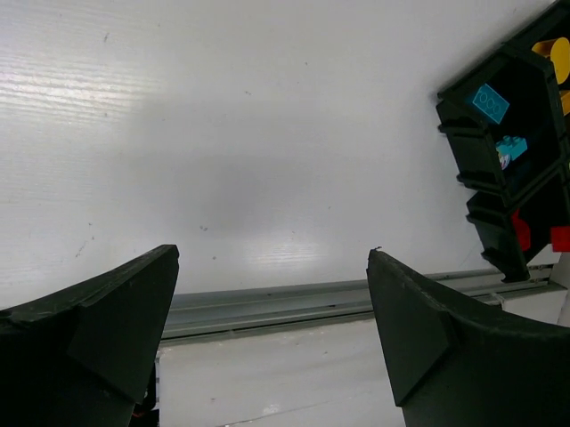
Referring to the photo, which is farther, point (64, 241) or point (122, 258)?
point (122, 258)

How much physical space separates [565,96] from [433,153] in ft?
0.783

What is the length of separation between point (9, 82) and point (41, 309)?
0.326 metres

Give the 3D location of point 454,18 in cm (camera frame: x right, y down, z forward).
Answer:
(22.3, -26.1, 45.5)

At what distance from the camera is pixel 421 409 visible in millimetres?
90

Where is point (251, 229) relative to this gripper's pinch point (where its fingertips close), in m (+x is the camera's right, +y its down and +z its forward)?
(-0.035, 0.000, 0.280)

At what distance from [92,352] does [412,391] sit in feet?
0.279

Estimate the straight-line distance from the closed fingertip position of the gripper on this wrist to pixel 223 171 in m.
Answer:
0.264

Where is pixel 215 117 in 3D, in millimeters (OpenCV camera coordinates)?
(-75, -107, 378)

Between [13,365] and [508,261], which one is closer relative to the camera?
[13,365]

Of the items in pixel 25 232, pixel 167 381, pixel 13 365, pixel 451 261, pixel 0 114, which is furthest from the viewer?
pixel 451 261

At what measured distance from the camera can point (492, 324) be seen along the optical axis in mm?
70

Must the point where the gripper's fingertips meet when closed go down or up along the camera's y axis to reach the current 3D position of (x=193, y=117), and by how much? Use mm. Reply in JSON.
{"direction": "up", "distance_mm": 121}

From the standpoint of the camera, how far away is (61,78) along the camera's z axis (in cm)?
31.9

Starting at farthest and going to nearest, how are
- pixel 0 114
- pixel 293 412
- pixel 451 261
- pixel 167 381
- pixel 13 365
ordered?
pixel 451 261
pixel 293 412
pixel 167 381
pixel 0 114
pixel 13 365

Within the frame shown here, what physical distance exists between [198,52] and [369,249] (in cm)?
33.7

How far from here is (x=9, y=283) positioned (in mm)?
348

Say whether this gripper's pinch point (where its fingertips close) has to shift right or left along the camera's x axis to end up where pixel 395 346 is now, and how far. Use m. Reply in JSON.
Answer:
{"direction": "right", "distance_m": 0.041}

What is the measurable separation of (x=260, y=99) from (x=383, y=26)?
18.0 cm

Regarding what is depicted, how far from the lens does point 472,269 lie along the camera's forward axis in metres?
0.604

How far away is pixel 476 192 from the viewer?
555 millimetres

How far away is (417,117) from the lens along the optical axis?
0.475 meters

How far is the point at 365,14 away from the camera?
0.409 metres

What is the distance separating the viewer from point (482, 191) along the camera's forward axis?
1.778 feet

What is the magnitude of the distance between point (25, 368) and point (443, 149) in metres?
0.537

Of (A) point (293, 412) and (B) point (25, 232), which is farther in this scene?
(A) point (293, 412)

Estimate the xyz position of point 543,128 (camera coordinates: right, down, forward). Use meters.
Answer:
(0.360, -0.123, 0.482)
